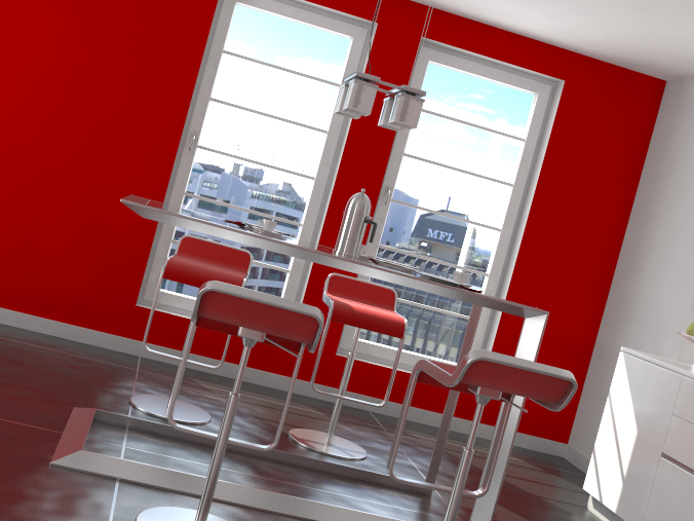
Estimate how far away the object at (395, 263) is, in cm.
413.2
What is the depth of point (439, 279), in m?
3.622
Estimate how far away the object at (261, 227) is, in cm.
403.0
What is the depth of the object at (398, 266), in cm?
383.4
